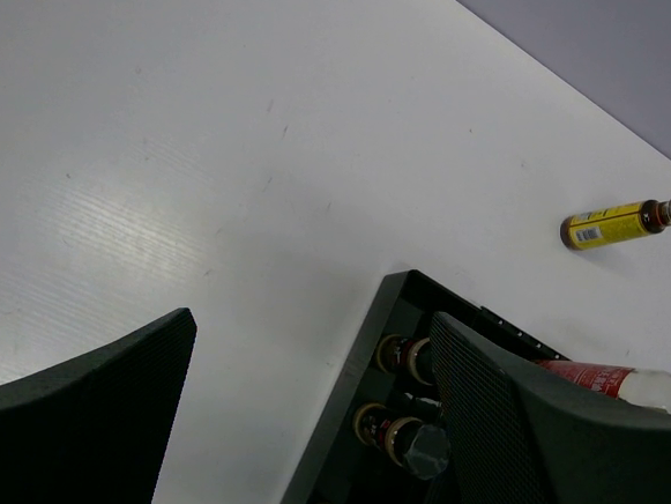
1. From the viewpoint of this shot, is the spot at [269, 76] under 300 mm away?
no
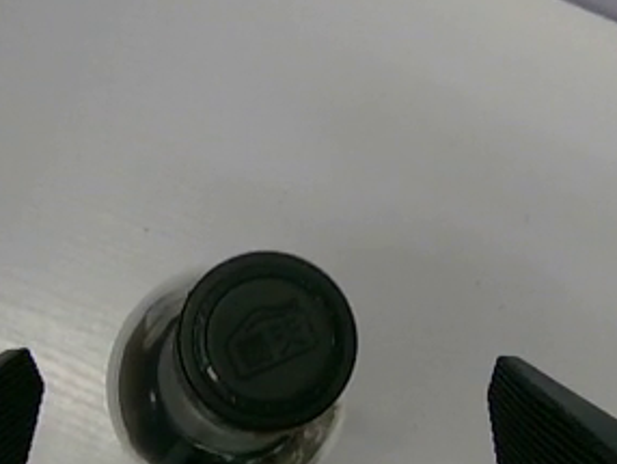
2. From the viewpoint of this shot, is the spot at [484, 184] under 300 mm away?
no
